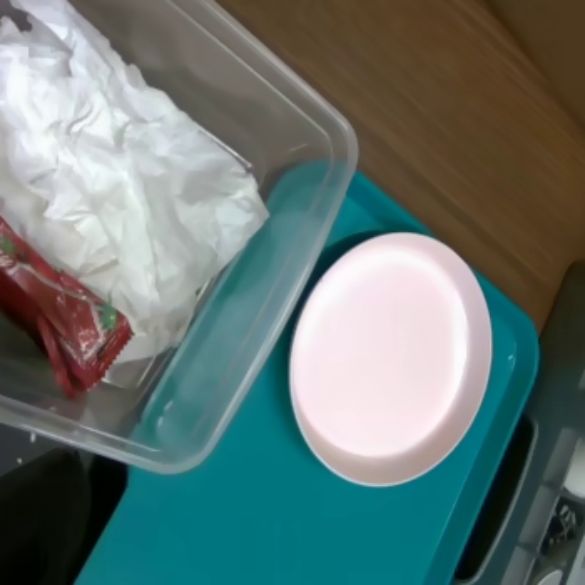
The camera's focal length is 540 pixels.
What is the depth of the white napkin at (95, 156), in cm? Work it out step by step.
Real span: about 10.0 cm
Endpoints: (10, 225), (167, 98)
Apparent span = sqrt((167 - 10)^2 + (225 - 98)^2) = 202 px
Distance = focal length * real span / apparent span = 540 * 10.0 / 202 = 26.7 cm
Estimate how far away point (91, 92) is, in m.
0.265
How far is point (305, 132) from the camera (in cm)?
27.2
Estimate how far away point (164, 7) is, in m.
0.244
